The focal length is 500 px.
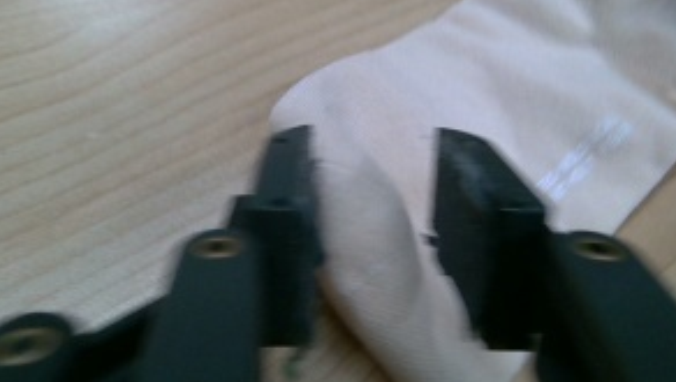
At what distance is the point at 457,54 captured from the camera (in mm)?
157

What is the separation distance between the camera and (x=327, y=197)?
3.92 inches

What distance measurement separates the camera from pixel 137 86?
12.8 centimetres

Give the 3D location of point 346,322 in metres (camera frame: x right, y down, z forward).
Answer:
(0.001, 0.025, 0.097)

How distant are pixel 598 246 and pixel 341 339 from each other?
50mm

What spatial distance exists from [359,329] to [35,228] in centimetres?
7.2

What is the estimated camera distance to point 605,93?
0.157 m

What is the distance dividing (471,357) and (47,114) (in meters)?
0.110

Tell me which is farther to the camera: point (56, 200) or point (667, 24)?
point (667, 24)

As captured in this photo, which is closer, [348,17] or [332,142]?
[332,142]

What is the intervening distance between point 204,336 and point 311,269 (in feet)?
0.086

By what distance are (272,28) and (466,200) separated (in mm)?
92

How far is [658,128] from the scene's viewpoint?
0.156 m

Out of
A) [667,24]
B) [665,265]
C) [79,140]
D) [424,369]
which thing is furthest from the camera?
[667,24]

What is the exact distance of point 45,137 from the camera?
0.380ft

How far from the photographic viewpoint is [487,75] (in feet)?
0.496

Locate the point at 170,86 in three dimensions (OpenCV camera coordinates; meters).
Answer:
(-0.045, -0.028, 0.131)

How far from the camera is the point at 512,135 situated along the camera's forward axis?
0.139 meters

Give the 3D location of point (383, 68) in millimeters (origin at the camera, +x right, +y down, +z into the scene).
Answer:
(13, -35, 141)

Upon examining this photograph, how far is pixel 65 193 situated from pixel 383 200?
0.071 m

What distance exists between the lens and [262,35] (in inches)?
5.74

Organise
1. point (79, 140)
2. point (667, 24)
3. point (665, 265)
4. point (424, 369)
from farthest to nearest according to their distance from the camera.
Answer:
point (667, 24) → point (665, 265) → point (79, 140) → point (424, 369)
